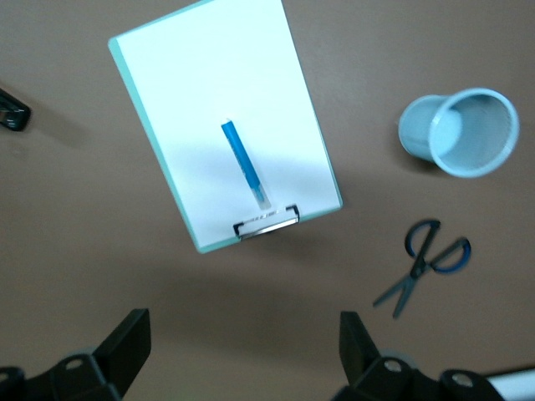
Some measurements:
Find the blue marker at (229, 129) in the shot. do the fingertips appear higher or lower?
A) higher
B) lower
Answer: B
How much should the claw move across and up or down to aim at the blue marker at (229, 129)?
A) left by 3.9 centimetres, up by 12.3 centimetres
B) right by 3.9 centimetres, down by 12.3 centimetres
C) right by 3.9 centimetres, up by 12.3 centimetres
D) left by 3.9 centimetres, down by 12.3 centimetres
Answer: A
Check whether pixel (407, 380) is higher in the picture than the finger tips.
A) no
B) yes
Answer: A
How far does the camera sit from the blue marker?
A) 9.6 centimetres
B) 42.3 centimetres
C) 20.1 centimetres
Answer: B
